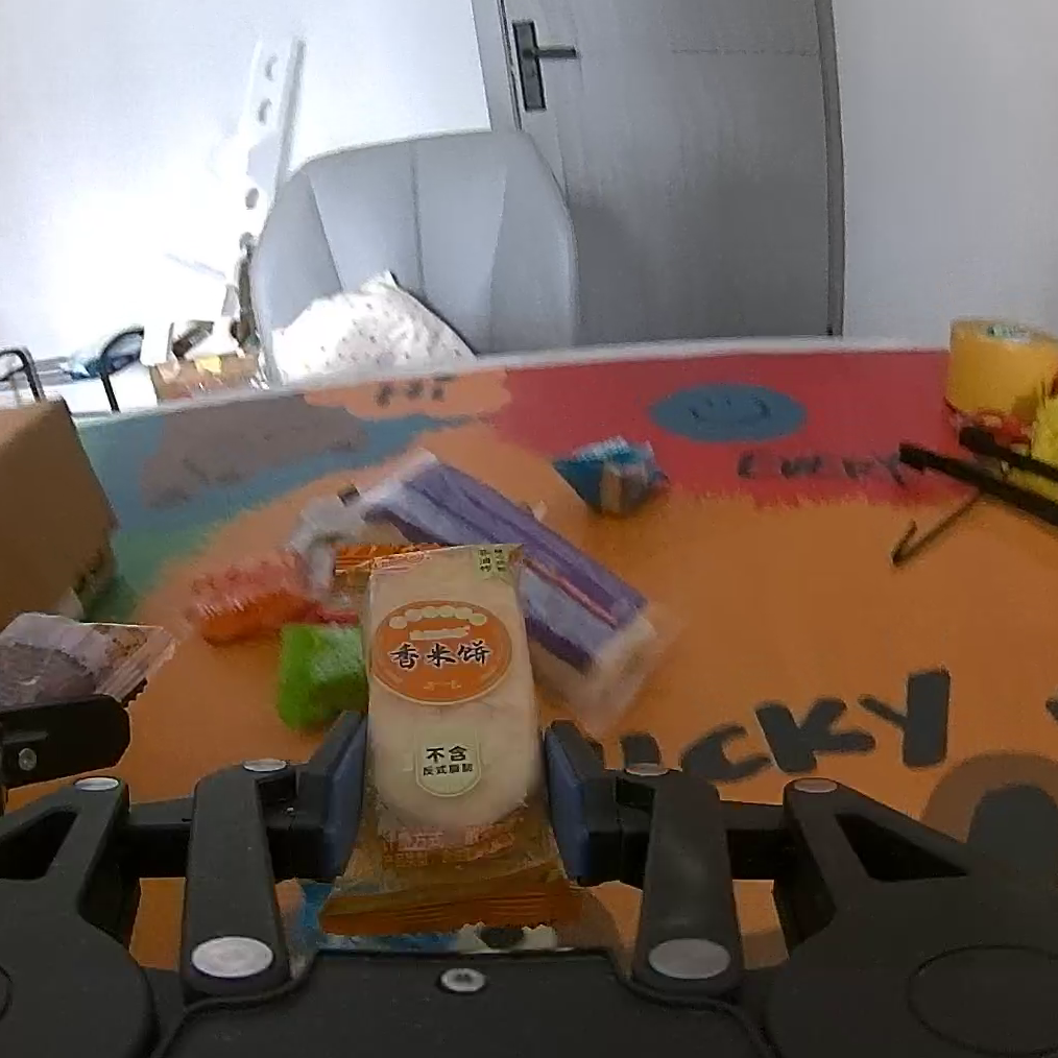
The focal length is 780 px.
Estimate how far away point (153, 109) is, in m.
1.808
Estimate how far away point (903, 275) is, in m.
1.418
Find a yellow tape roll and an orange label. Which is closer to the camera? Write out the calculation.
Yellow tape roll: pixel (1005, 368), depth ≈ 37.8 cm
Orange label: pixel (431, 651), depth ≈ 13.1 cm
Comparison: 13.1 < 37.8
Closer: orange label
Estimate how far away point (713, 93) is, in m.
1.641
